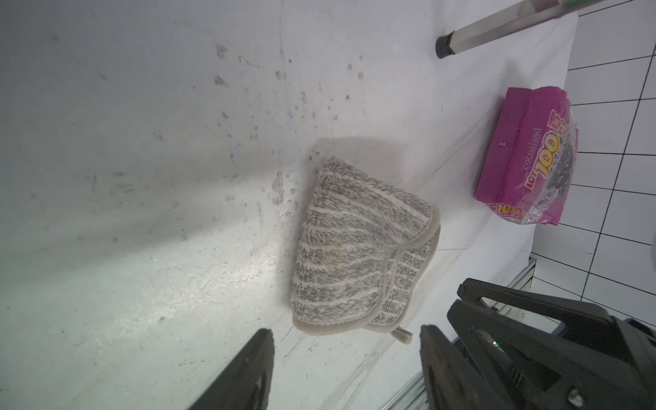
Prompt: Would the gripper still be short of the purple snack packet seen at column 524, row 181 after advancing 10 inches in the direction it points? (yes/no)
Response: No.

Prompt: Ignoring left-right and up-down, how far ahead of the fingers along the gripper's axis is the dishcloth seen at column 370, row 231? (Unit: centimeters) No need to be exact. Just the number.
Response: 8

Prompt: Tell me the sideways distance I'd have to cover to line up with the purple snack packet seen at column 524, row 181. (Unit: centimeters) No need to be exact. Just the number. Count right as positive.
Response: 21

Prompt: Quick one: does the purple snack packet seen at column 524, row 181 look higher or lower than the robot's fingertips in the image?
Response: Higher.

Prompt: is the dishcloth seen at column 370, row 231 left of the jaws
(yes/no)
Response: No.

